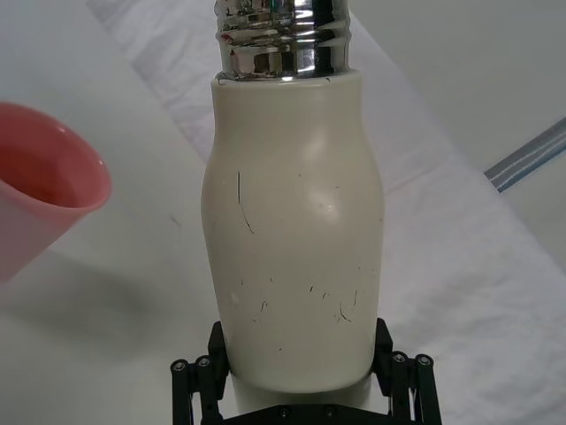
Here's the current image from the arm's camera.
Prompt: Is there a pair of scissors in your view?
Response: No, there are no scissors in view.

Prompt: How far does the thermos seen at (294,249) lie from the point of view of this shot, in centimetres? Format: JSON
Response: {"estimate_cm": 10.8}

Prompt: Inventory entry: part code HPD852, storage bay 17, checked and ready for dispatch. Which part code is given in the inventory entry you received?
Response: HPD852

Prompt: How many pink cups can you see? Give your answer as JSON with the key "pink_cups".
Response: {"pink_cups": 1}

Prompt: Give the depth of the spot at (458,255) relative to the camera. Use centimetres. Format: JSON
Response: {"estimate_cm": 51.4}

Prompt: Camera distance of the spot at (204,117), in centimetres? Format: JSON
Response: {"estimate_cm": 58.2}

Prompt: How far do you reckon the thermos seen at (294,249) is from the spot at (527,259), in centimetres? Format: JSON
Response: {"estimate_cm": 51.7}

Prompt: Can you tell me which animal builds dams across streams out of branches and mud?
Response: The beaver

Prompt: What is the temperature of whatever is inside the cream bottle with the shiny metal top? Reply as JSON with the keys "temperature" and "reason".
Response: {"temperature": null, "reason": "A photo can't show how hot or cold the contents are."}

